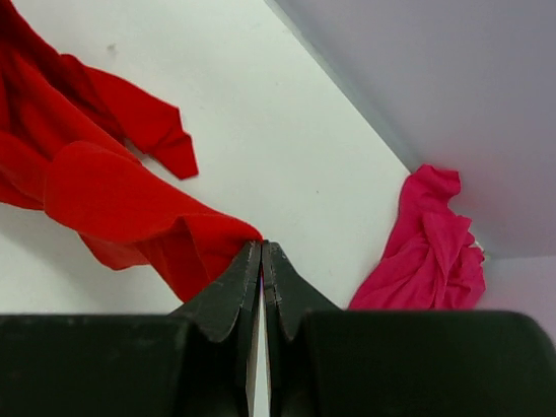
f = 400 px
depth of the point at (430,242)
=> 0.648 metres
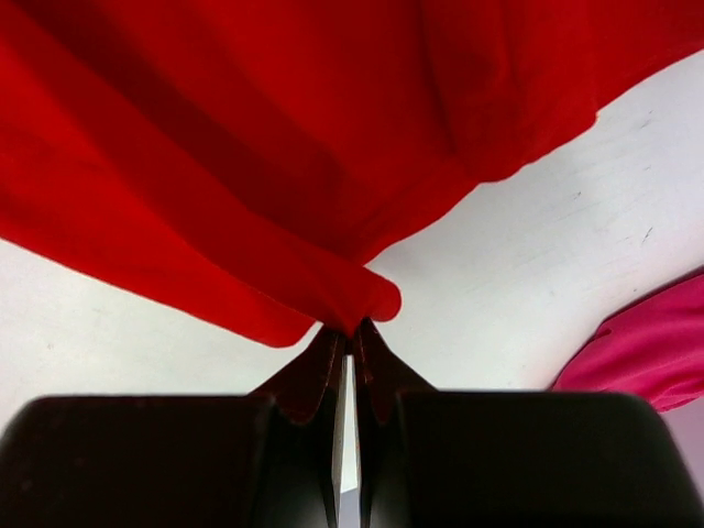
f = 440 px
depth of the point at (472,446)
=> 0.031 metres
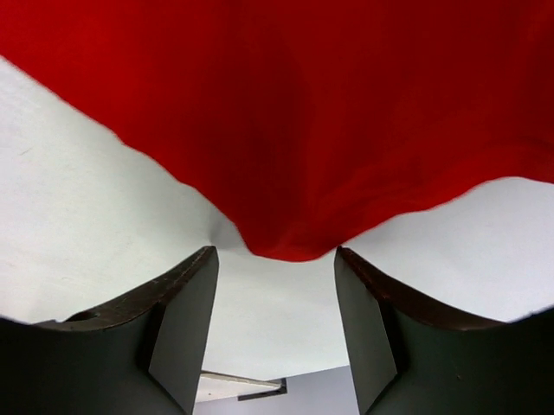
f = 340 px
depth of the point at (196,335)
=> 0.112 metres
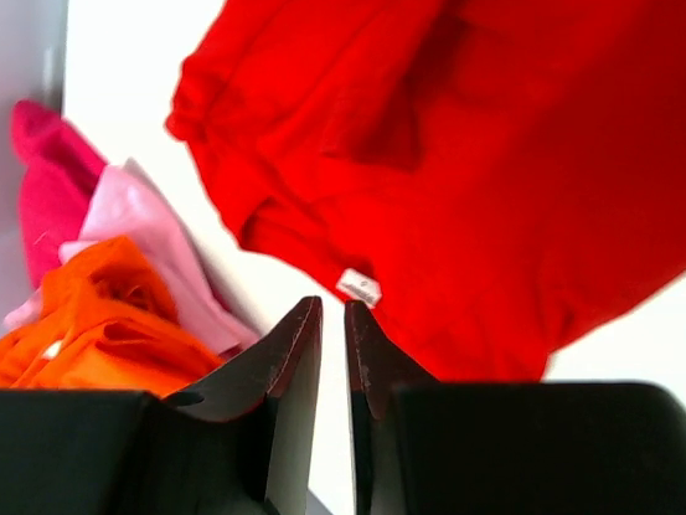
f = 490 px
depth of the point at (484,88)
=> 0.209 metres
